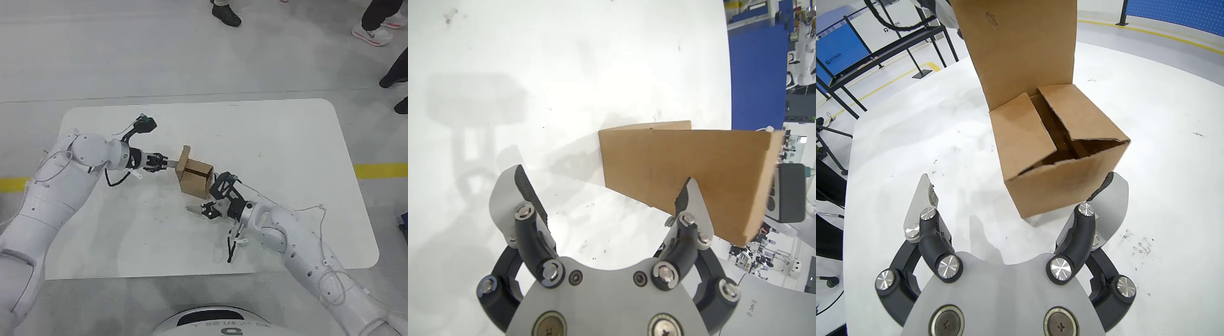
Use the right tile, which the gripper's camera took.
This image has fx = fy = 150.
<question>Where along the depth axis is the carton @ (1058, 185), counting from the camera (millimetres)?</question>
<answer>118 millimetres.</answer>
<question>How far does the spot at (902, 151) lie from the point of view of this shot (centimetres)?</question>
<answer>Roughly 26.9 centimetres.</answer>
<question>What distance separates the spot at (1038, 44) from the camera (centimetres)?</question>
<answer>Maybe 12.5 centimetres.</answer>
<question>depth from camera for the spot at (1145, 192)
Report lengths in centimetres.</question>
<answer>It's roughly 14.3 centimetres from the lens.</answer>
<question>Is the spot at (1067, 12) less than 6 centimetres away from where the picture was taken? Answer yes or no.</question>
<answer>No.</answer>
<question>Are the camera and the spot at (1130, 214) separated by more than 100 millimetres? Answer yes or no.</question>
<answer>Yes.</answer>
